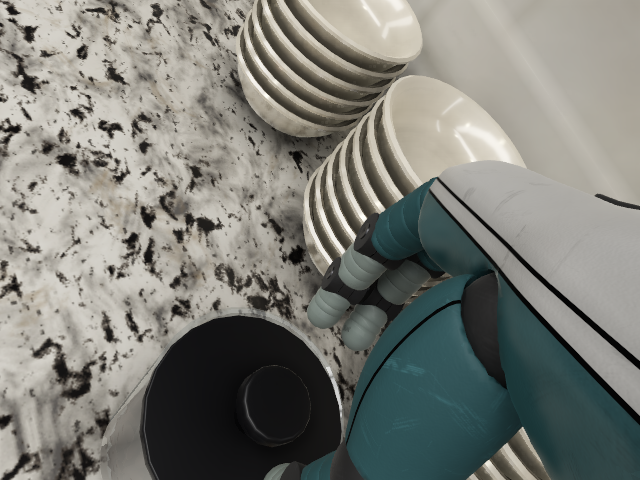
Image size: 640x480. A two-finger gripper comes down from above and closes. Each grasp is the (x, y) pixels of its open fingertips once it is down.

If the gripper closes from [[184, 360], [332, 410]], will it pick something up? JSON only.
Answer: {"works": true}

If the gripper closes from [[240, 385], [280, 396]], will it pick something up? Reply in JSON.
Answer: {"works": false, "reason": "too_narrow"}

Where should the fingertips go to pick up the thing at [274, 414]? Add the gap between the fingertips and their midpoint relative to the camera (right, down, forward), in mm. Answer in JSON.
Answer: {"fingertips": [[233, 356], [283, 473]], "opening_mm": 54, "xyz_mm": [-27, 76, 220]}

